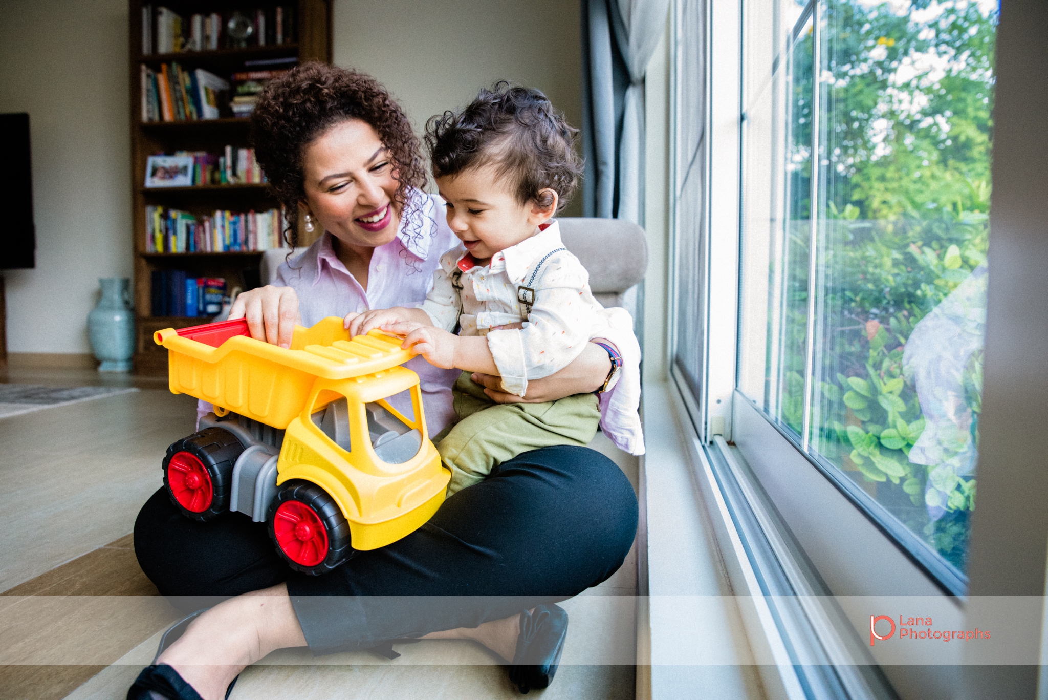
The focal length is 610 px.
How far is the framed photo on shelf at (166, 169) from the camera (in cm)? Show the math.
Opposite edges: (145, 171), (193, 171)
True span ~ 29.0 cm
Span in pixels = 193 - 145 = 48 px
Depth = focal length * true span / span in pixels = 610 * 29.0 / 48 = 368.5 cm
